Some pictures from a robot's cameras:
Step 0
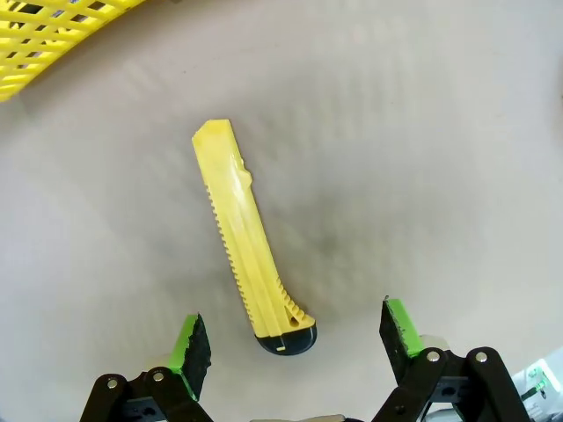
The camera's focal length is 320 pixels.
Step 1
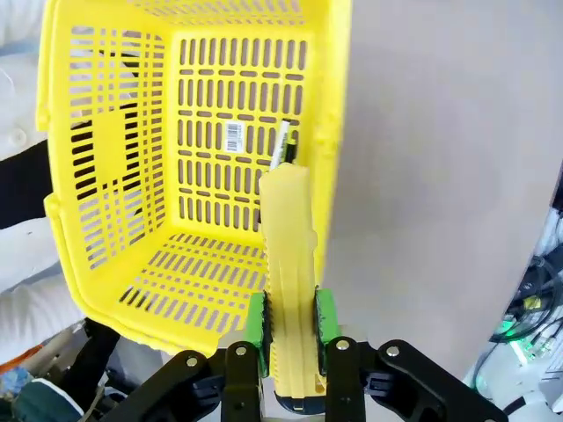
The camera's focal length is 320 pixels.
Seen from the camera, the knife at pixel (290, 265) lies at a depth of 6.0 in.
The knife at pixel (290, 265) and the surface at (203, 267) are 10.2 in apart.
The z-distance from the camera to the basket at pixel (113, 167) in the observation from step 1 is 12.7 in.
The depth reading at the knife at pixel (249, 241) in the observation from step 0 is 6.8 in.
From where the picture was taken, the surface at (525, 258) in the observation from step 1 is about 14.9 in away.
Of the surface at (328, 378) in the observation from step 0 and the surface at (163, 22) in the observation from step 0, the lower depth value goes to the surface at (163, 22) in the observation from step 0.
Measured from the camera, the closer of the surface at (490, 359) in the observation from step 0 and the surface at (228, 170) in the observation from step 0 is the surface at (490, 359) in the observation from step 0.
